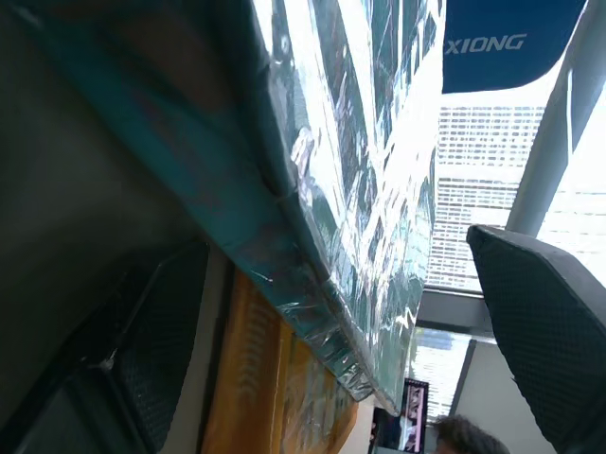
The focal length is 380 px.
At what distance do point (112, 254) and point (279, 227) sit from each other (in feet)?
0.132

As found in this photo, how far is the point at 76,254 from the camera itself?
73 mm

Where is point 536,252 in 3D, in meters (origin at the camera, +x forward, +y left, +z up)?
(0.073, -0.046, -0.005)

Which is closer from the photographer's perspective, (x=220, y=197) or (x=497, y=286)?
(x=220, y=197)

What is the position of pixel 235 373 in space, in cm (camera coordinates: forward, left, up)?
(11.2, 2.0, -4.4)

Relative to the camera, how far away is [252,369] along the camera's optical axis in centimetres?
11.1

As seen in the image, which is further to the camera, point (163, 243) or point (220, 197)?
point (163, 243)

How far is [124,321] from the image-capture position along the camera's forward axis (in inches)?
2.39

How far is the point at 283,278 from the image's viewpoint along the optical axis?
7.6 centimetres

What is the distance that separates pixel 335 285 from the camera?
7.6 centimetres

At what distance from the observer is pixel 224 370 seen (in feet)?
0.367

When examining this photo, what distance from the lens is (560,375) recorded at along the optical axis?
6.7 centimetres

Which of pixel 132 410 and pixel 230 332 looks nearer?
pixel 132 410

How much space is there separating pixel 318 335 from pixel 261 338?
0.076ft

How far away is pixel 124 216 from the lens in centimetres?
8.0

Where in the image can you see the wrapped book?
(360,188)

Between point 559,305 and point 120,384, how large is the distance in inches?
3.01
